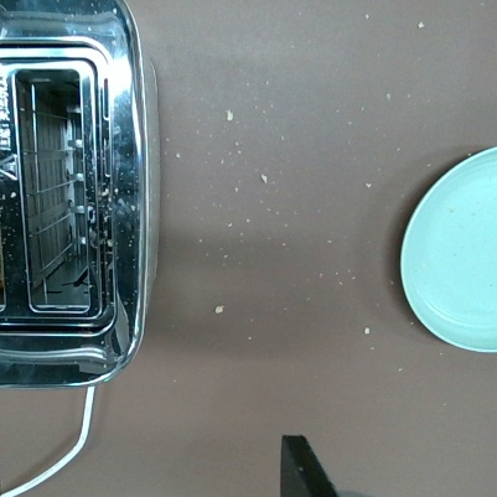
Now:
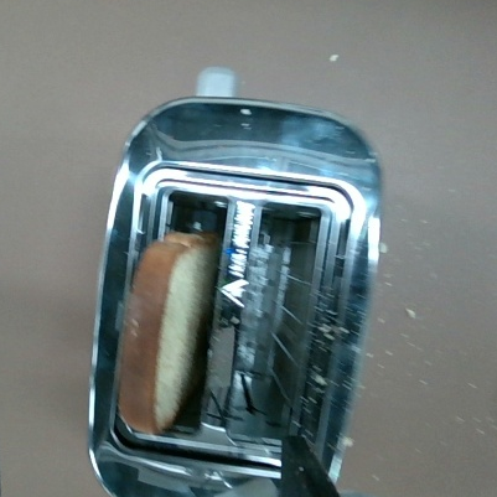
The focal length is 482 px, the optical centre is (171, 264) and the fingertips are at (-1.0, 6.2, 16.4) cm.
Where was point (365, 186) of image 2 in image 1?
[112, 40]
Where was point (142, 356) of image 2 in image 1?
out of view
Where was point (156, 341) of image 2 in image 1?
out of view
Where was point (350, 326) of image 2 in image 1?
[124, 187]
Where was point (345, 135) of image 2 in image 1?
out of view
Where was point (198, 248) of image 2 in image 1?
out of view
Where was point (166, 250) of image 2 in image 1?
out of view
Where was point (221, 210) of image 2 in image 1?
out of view
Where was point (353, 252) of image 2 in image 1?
[113, 110]
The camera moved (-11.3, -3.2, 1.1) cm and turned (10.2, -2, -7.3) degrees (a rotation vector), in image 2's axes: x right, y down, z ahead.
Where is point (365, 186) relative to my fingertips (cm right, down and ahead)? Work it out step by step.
Match in image 1: (112, 40)
Lens distortion: small
Without the rotation = (112, 40) rotated by (-10.2, 2, 7.3) degrees = (154, 133)
Disparity in x = 154 - 365 = -211 px
Pixels from centre = 154 - 171 = -17 px
Depth = (focal length * move right - pixels from centre * move ahead) / disparity = (482 * (-11.3) - (-17) * 1.1) / (-211) = (-5446.6 - (-18.7)) / (-211) = -5427.9 / (-211) = 25.7 cm
Right of the camera = (x - centre x) * depth / focal length = (365 - 171) * 25.7 / 482 = 10.3 cm
Down from the camera = (y - centre y) * depth / focal length = (186 - 264) * 25.7 / 482 = -4.2 cm
From the fingertips = (right, down, depth) - fingertips = (10.3, -4.2, 25.7) - (-1.0, 6.2, 16.4) = (11.3, -10.4, 9.3) cm
If I closed now, would that point be between the fingertips? no
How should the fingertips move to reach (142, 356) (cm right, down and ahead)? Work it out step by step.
Match in image 1: out of view, so can't triangulate
Depth by eye ≈ 22.2 cm
Right of the camera = (x - centre x) * depth / focal length = (142 - 171) * 22.2 / 482 = -1.3 cm
Down from the camera = (y - centre y) * depth / focal length = (356 - 264) * 22.2 / 482 = 4.2 cm
From the fingertips = (right, down, depth) - fingertips = (-1.3, 4.2, 22.2) - (-1.0, 6.2, 16.4) = (-0.3, -2.0, 5.8) cm
If I closed now, would that point be between the fingertips? no
